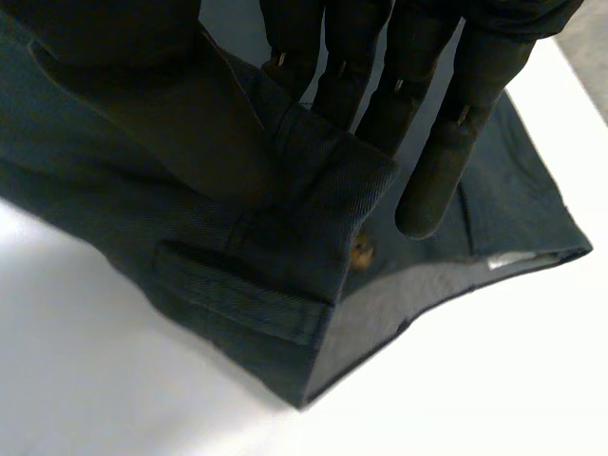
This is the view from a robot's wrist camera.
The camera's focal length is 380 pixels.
Prompt: What is the depth value of pixel 482,388 in m? Roughly is fine. Digits only.
Response: 0.21

Prompt: Measured from the camera, is pixel 186,372 farther than pixel 550,309? (yes/no)
Response: no

Prompt: Does pixel 604,362 fall at a range of less than 0.6 m from the camera? (yes/no)
Response: yes

Prompt: how far past pixel 498,410 is pixel 607,297, depth-wise
Measure in m. Roughly is fine. Digits only.
Response: 0.10

Prompt: Could you work out the distance between pixel 498,410 and pixel 50,377 in m? Roughly is fine. Digits only.
Response: 0.23

Prompt: How distant is pixel 186,372 from pixel 482,388 in m? Roughly is fine. Digits only.
Response: 0.17

